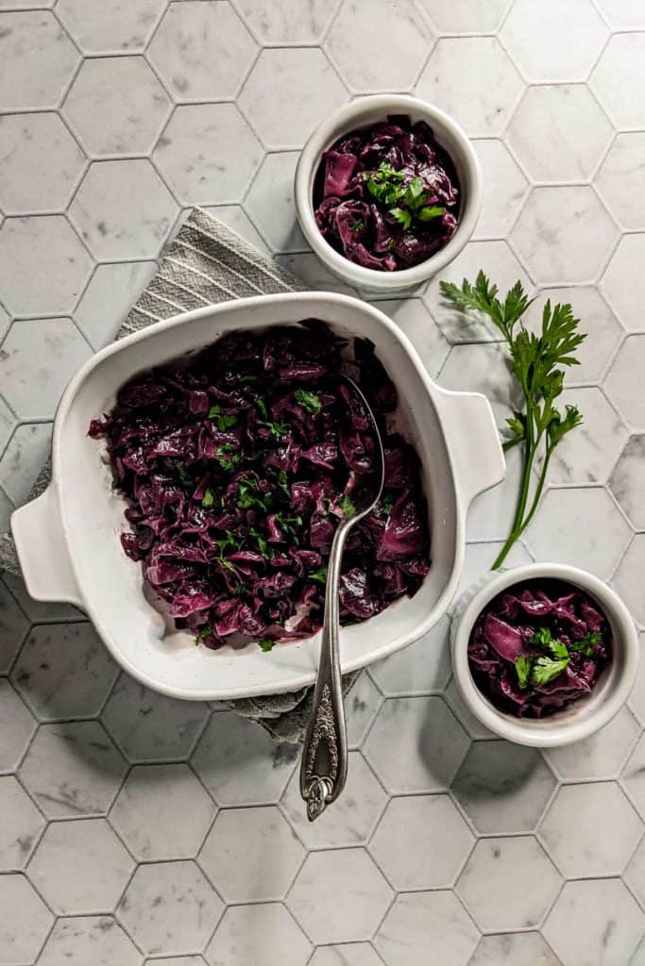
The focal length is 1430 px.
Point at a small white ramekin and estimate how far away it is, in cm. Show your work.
Position in the image: (367, 117)
Opposite edges: (371, 289), (402, 95)
Size in the image = sqrt((402 - 371)^2 + (289 - 95)^2) = 196 px
Real size: about 9.3 cm
Distance from the camera = focal length * real size / size in the image = 1430 * 9.3 / 196 = 67.9 cm
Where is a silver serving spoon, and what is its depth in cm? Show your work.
Position in the image: (327, 690)
Opposite edges: (312, 821), (358, 389)
Size in the image = sqrt((358 - 312)^2 + (821 - 389)^2) = 434 px
Real size: about 19.7 cm
Distance from the camera = focal length * real size / size in the image = 1430 * 19.7 / 434 = 64.9 cm
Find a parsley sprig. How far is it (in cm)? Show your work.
Position in the image: (533, 381)
Opposite edges: (500, 564), (516, 283)
Size in the image = sqrt((516 - 500)^2 + (564 - 283)^2) = 281 px
Real size: about 14.1 cm
Distance from the camera = focal length * real size / size in the image = 1430 * 14.1 / 281 = 71.8 cm
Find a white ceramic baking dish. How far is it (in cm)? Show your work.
Position in the image: (96, 513)
Opposite edges: (24, 571), (495, 432)
Size in the image = sqrt((495 - 24)^2 + (571 - 432)^2) = 491 px
Real size: about 22.3 cm
Distance from the camera = focal length * real size / size in the image = 1430 * 22.3 / 491 = 64.9 cm
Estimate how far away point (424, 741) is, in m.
0.750
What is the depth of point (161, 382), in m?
0.661
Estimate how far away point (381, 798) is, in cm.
75.4
